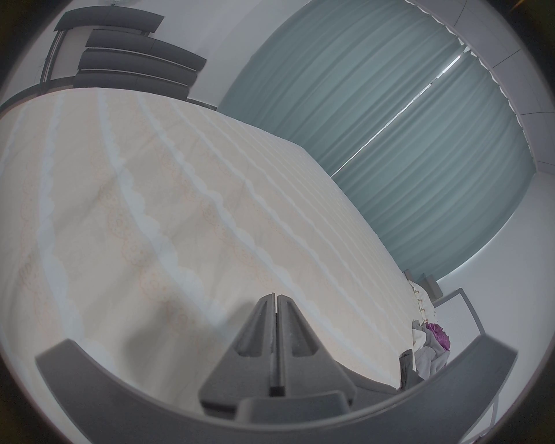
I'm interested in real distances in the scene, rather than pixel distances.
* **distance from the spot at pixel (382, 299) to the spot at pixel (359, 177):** 124.4 cm
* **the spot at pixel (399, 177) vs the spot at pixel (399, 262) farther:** the spot at pixel (399, 262)
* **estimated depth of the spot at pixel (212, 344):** 8.0 cm
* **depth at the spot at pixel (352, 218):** 68.5 cm
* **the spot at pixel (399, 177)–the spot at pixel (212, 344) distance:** 165.9 cm
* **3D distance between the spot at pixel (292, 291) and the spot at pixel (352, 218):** 64.0 cm
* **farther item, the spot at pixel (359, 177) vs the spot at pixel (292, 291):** the spot at pixel (359, 177)
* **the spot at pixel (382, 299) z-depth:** 33.5 cm
